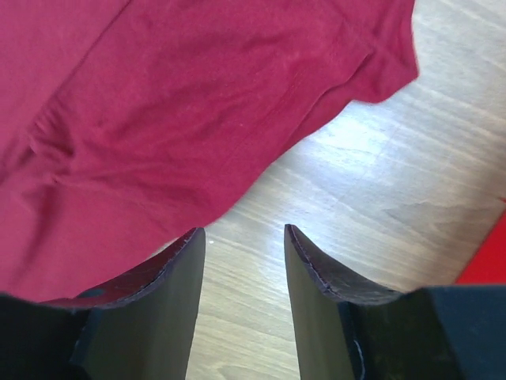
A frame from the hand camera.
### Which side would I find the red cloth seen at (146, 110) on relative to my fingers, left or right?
Relative to the end effector, the red cloth seen at (146, 110) falls on the left.

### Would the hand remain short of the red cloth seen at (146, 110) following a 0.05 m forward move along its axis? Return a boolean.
True

